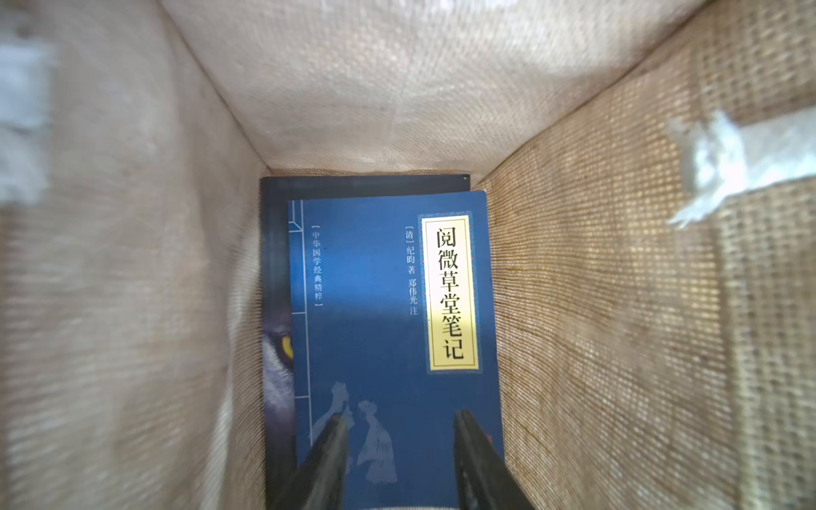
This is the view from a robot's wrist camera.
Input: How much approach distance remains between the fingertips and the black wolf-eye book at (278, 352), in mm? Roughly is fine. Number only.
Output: 77
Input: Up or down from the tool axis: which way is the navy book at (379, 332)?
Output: down
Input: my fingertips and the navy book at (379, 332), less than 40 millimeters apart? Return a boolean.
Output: false
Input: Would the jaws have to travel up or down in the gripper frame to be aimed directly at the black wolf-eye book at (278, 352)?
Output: down
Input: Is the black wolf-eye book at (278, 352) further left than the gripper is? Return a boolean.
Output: true
